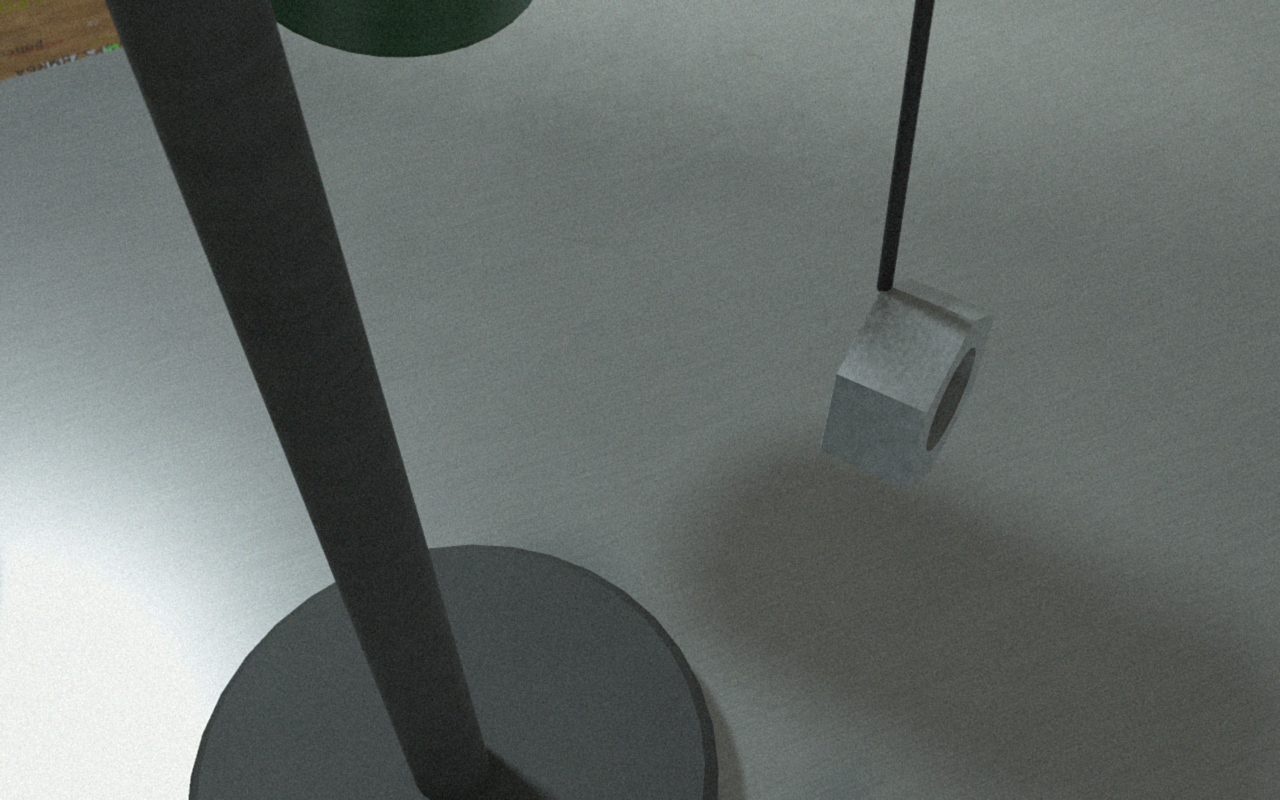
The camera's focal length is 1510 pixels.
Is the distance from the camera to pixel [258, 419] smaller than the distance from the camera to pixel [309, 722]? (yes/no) No.
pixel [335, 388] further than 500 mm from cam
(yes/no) No.
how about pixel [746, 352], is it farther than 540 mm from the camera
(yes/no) No.
